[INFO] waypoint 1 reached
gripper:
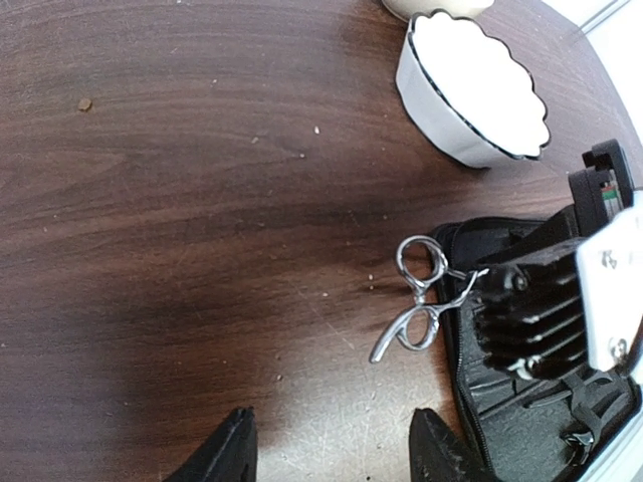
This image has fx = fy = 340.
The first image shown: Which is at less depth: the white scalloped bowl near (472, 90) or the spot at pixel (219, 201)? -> the spot at pixel (219, 201)
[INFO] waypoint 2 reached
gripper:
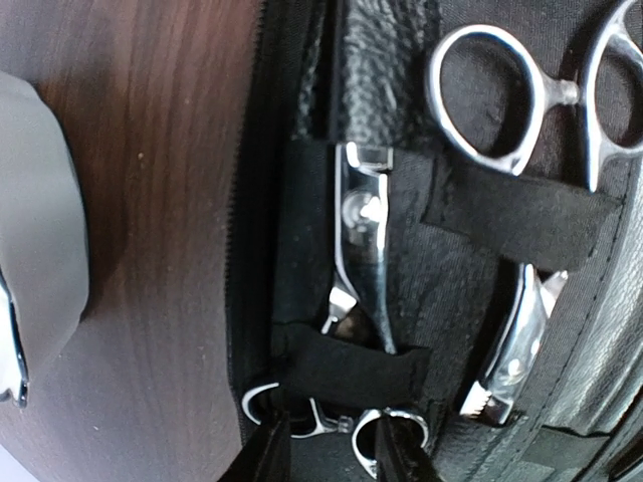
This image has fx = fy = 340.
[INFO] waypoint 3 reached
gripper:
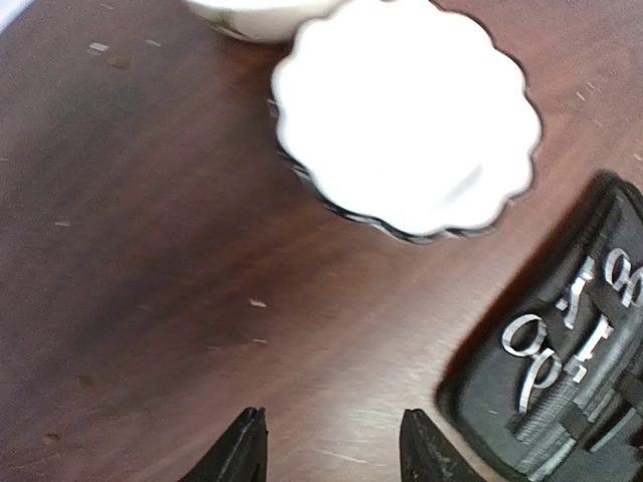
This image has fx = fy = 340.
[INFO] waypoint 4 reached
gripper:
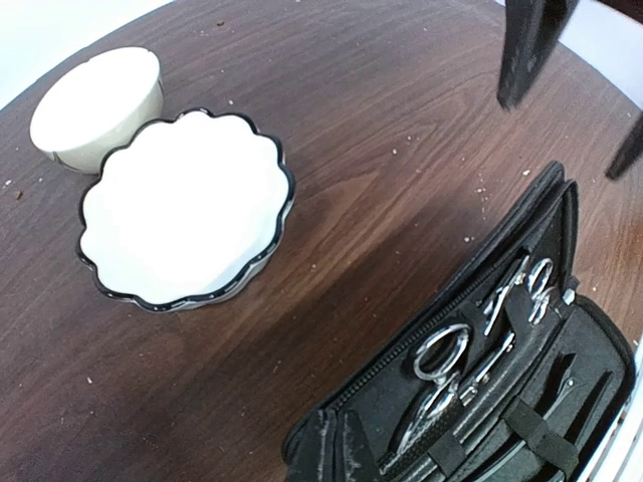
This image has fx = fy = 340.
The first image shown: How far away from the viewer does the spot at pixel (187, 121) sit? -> roughly 17.1 cm
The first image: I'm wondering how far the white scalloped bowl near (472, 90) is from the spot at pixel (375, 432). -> roughly 22.3 cm
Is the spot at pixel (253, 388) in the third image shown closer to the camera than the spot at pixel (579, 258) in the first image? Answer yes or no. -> no
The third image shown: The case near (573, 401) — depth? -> roughly 17.8 cm
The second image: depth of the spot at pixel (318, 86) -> roughly 6.4 cm
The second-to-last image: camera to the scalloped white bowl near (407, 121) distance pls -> roughly 14.9 cm
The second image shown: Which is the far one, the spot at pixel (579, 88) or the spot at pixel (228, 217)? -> the spot at pixel (228, 217)
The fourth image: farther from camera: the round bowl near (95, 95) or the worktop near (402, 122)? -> the worktop
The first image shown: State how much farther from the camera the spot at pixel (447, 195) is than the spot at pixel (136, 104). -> roughly 5.9 cm
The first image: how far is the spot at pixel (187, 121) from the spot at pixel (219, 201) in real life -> roughly 5.4 cm
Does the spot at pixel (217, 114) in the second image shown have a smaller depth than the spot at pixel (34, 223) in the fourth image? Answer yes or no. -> yes
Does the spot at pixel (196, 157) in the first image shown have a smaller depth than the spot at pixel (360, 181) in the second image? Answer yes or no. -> no
